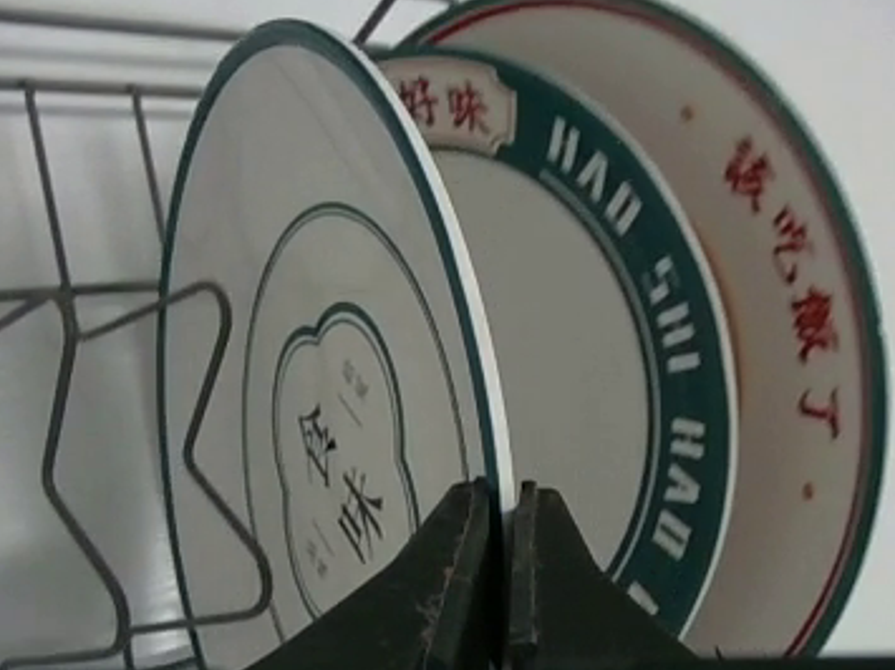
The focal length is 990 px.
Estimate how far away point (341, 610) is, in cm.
9.5
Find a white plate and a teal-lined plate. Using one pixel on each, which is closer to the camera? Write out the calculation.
White plate: pixel (586, 255), depth ~ 22.9 cm
Teal-lined plate: pixel (356, 406), depth ~ 17.7 cm
Compare the depths: 17.7 < 22.9
Closer: teal-lined plate
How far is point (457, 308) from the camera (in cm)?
14.9
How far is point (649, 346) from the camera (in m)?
0.222
